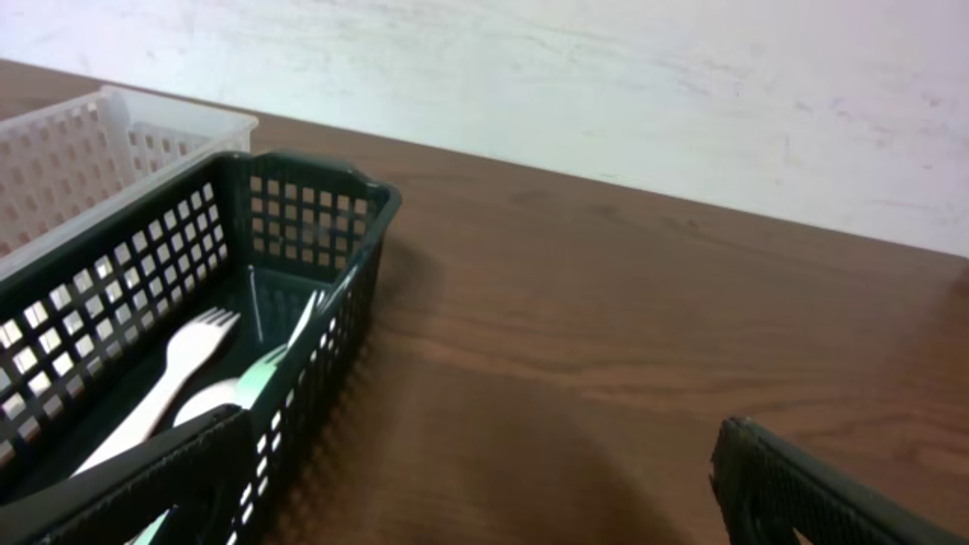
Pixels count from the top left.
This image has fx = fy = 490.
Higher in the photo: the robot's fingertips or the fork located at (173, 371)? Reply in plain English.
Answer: In the photo, the fork located at (173, 371) appears higher than the robot's fingertips.
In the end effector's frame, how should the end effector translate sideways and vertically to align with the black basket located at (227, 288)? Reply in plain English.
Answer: It's 172 mm to the left and 77 mm down in the gripper's frame.
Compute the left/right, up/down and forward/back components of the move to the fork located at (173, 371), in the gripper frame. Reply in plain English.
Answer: In the gripper frame, the offset from the fingertips to the fork located at (173, 371) is 168 mm to the left, 90 mm down and 146 mm forward.
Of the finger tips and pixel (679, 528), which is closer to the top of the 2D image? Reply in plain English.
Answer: The finger tips are closer to the top edge than pixel (679, 528).
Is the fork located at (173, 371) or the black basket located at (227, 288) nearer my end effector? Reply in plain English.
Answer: It's the fork that's closer.
